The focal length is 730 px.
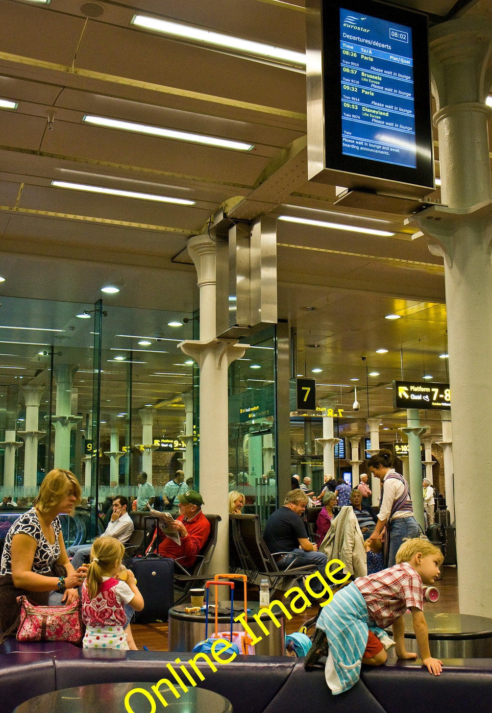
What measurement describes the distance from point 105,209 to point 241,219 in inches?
67.0

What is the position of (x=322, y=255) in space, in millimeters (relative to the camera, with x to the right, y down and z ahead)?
(1025, -1357, 9730)

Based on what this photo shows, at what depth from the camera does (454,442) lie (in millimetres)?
4497

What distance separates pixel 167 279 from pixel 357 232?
2.89 meters

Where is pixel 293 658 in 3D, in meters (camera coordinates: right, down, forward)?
(0.24, 1.52, 3.68)

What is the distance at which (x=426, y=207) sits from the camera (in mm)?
4444

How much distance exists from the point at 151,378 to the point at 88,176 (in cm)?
690

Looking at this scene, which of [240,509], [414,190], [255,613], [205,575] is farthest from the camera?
[240,509]

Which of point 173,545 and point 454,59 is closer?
point 454,59

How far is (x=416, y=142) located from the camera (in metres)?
4.27

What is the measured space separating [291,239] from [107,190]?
255 cm

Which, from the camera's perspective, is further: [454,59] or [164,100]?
[164,100]

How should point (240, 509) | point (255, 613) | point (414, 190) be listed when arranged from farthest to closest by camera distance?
point (240, 509) > point (255, 613) > point (414, 190)

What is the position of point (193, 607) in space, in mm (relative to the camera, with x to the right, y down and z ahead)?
(-386, 1856, 5397)

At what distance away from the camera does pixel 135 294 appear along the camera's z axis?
11.0 metres

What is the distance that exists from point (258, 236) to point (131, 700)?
17.0 feet

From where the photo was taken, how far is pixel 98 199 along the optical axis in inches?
306

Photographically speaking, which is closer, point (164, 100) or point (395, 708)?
point (395, 708)

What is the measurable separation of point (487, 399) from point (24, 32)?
3.92 metres

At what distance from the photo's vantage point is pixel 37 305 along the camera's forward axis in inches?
454

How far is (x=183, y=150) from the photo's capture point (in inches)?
263

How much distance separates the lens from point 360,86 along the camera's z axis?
4.14 m

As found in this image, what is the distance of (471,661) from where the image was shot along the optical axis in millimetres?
3504
